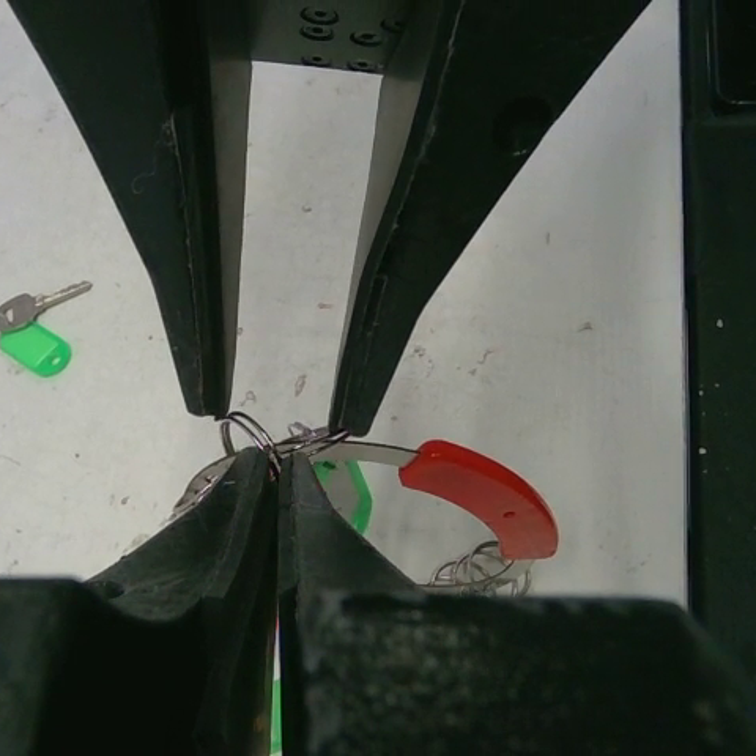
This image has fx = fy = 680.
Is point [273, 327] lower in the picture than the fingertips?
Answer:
No
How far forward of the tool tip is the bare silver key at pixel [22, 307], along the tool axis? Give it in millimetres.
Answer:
Approximately 181 millimetres
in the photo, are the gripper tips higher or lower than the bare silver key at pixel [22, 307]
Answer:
Lower
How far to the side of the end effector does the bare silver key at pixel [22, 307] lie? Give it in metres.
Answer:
0.146 metres left
